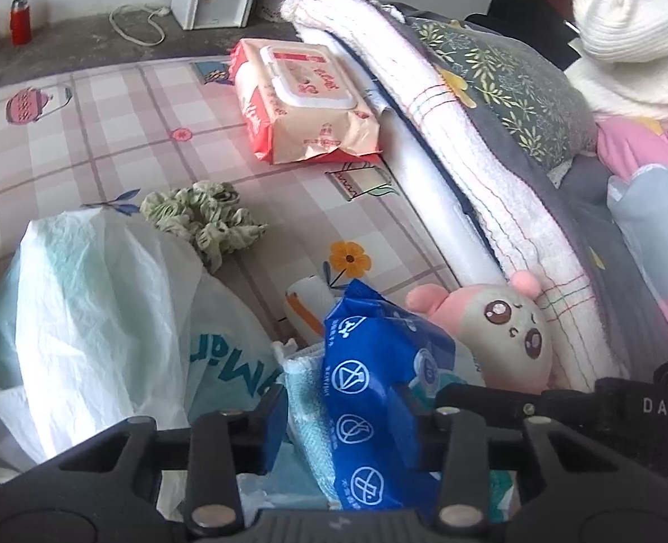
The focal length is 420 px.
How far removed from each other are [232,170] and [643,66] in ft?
2.353

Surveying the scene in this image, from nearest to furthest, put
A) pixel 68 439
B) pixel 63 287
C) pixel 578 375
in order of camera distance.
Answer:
pixel 68 439
pixel 63 287
pixel 578 375

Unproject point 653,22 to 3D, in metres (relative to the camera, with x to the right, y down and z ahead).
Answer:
(0.521, -0.428, 0.456)

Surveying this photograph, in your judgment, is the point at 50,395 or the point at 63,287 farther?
the point at 63,287

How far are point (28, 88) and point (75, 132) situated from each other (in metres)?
0.126

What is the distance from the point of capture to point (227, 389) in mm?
173

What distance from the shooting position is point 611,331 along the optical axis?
32.7cm

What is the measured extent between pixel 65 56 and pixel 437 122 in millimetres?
1399

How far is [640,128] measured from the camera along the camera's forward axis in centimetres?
56.5

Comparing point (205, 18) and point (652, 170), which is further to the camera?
point (205, 18)

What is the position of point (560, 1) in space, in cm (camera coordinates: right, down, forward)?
(142.7, -176.6, 201.9)

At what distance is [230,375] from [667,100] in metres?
0.810

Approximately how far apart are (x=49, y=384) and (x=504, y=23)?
1119mm

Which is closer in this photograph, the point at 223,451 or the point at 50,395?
the point at 223,451

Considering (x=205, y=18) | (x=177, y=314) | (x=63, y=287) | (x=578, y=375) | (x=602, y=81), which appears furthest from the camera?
(x=205, y=18)

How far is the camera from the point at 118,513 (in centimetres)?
5.5

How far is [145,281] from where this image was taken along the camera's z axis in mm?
172

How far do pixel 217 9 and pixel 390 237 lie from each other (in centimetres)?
151.1

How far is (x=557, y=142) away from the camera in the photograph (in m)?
0.477

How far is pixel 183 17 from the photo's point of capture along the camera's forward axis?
1.370 meters

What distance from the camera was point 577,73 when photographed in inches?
26.18

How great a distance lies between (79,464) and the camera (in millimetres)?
72

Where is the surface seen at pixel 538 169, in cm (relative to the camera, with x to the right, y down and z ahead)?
(21.5, -11.1, 40.2)
